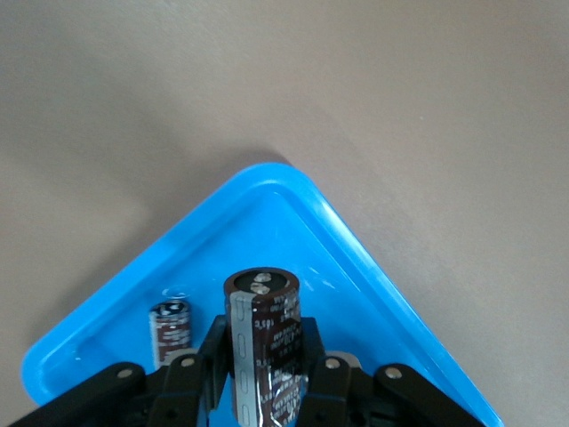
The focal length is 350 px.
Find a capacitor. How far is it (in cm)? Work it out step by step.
Position in the image: (261, 295)
Edge pixels: (233, 348), (300, 345)
Apparent span = sqrt((300 - 233)^2 + (348 - 345)^2) = 67 px
Actual span: about 2.7 cm
Depth = focal length * actual span / apparent span = 350 * 2.7 / 67 = 14.1 cm
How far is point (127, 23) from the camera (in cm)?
22.6
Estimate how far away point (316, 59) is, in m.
0.238
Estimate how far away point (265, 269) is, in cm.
15.5
